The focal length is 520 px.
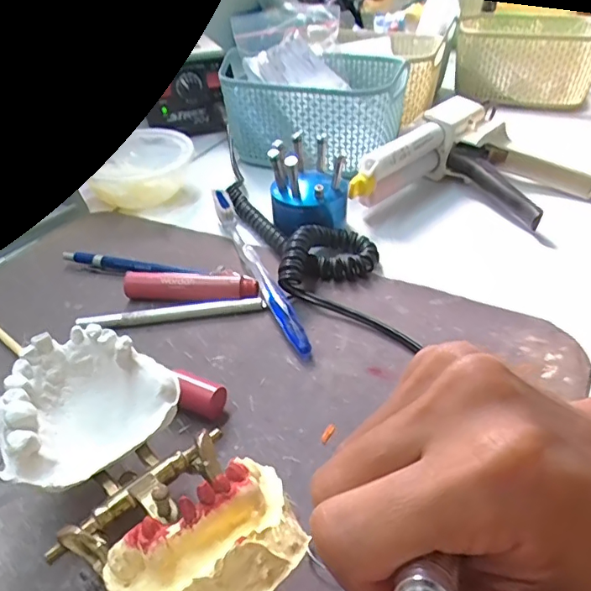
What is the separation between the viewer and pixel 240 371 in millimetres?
293

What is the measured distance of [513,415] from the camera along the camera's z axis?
0.129m

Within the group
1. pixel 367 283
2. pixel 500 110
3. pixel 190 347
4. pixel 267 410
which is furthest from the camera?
pixel 500 110

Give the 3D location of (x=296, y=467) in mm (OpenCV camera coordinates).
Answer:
(1, 81, 244)

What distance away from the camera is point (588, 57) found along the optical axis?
1.851 ft

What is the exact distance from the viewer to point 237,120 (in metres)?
0.486

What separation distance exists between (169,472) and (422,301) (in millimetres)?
194

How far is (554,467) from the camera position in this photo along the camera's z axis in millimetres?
119

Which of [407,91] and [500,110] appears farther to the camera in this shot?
[500,110]

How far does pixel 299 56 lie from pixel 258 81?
6.9 centimetres

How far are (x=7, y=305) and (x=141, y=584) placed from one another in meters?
0.264

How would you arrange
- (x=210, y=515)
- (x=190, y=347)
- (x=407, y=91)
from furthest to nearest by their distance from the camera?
1. (x=407, y=91)
2. (x=190, y=347)
3. (x=210, y=515)

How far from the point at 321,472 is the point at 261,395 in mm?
131

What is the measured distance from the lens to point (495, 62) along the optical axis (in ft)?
1.958

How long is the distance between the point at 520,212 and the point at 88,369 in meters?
0.332

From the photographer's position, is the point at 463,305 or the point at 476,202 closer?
the point at 463,305

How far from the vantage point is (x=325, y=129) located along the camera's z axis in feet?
1.488

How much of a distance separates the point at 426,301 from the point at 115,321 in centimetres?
19.7

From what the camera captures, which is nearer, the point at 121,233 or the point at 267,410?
the point at 267,410

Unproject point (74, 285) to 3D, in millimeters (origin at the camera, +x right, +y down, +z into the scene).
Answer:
(-155, -7, 364)

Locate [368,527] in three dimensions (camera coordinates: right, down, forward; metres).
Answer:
(0.017, 0.054, 0.121)

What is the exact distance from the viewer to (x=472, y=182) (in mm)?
445

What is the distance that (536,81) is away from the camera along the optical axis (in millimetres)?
596
